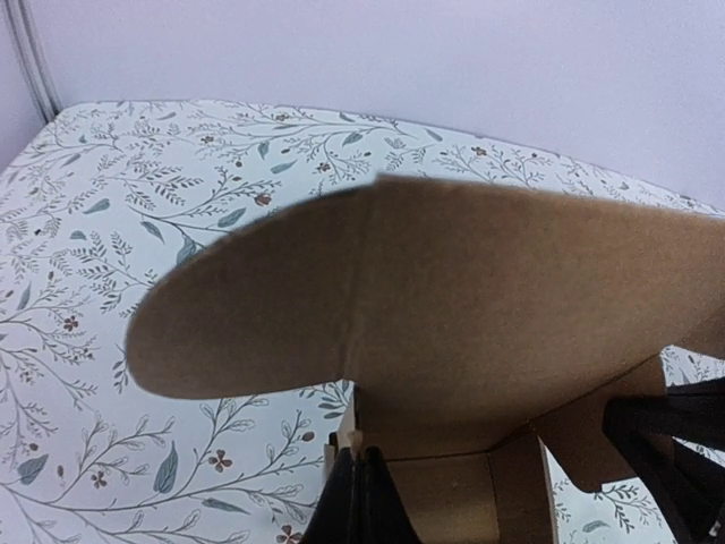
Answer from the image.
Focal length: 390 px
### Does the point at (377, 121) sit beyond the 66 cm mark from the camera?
no

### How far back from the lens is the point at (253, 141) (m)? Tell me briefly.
From the viewpoint of this photo, the point at (253, 141) is 0.40 m away.

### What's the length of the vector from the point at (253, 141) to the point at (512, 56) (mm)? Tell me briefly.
Between the point at (253, 141) and the point at (512, 56), the distance is 305 mm.

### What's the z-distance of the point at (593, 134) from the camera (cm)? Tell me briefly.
The camera is separated from the point at (593, 134) by 42 cm.

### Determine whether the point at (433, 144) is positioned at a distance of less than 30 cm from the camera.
no

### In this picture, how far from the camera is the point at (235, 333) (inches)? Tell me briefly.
The point at (235, 333) lies at roughly 3 in from the camera.

